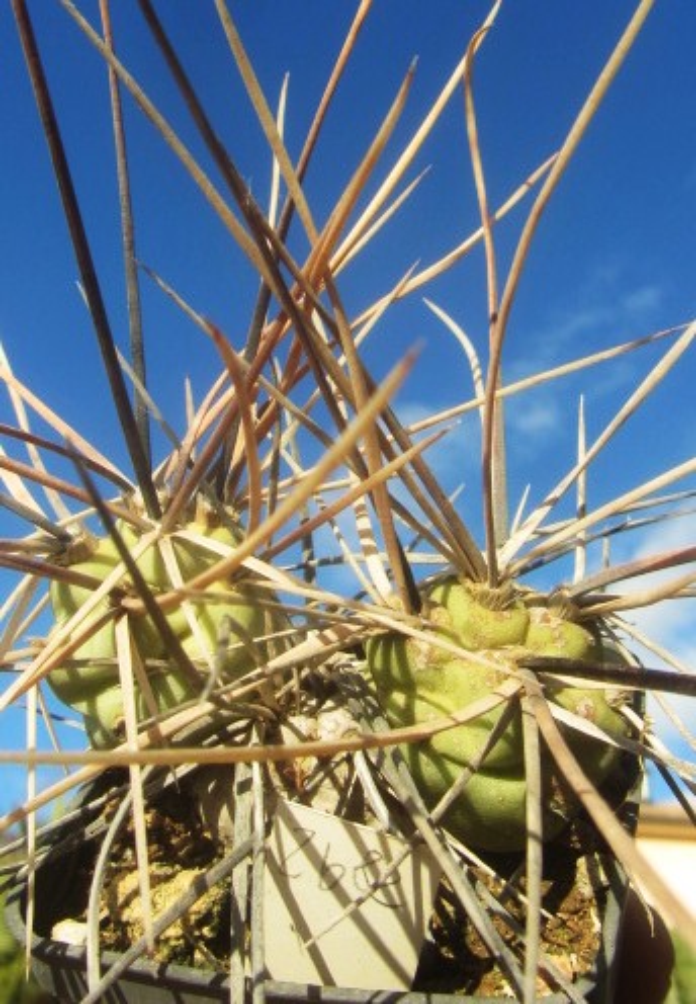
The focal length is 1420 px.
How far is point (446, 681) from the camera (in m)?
0.15
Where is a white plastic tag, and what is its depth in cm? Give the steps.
Position in the image: (328, 895)
Edges: (278, 806), (407, 986)
Apparent size = √((407 − 278)² + (986 − 806)²) = 221 px
True size ≈ 2.4 cm
Depth = focal length × true size / apparent size = 1420 × 2.4 / 221 = 15.4 cm
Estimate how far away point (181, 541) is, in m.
0.16
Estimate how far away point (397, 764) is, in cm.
15.6
